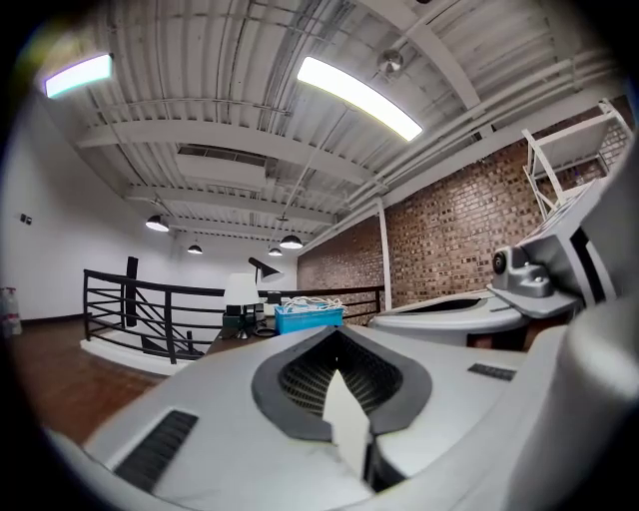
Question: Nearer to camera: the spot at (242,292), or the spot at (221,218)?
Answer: The spot at (242,292)

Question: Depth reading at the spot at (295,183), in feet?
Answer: 7.9ft

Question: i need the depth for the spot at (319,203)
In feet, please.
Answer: 10.8ft

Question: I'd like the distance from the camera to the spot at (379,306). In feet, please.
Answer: 7.1ft

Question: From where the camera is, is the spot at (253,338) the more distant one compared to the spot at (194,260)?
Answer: No

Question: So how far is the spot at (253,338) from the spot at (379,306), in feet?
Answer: 6.4ft

